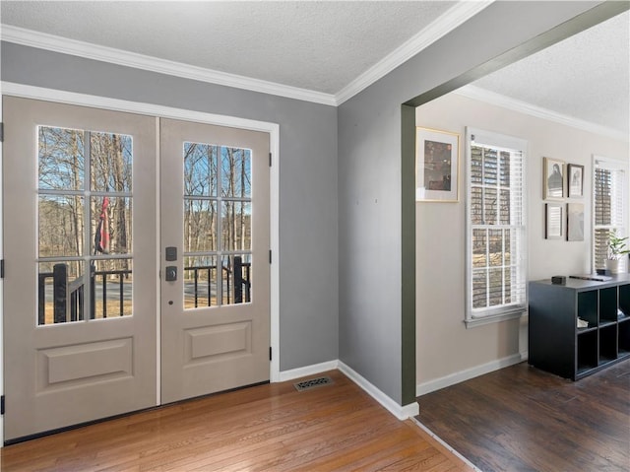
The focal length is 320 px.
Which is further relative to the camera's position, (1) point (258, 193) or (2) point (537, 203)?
(2) point (537, 203)

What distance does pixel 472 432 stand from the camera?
212 centimetres

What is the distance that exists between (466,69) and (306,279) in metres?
1.95

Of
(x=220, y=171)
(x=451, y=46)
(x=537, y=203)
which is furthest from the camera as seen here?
(x=537, y=203)

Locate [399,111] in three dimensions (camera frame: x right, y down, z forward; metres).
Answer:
(0.59, -0.86, 2.24)

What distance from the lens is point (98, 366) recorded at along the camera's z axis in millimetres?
2199

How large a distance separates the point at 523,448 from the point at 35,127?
3.62 m

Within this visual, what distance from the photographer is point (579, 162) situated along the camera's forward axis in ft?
12.0

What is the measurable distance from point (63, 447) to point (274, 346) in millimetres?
1463

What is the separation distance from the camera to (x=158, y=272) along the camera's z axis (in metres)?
2.37

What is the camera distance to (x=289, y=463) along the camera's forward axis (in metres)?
1.83

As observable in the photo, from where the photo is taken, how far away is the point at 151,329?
235 cm

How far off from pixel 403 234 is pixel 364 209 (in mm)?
489

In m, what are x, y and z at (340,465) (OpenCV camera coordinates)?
(0.14, 1.29, 1.81)

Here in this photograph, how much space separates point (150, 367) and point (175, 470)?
795mm

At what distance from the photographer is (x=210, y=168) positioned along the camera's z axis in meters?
2.53

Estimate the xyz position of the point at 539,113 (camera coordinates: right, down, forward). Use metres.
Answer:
(2.28, -1.24, 3.26)

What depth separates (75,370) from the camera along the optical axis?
214 cm

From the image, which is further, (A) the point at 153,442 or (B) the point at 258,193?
(B) the point at 258,193

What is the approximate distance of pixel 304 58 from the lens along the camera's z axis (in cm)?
227

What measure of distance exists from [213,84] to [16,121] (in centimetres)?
126

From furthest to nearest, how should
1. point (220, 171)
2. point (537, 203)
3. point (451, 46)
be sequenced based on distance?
point (537, 203) > point (220, 171) > point (451, 46)
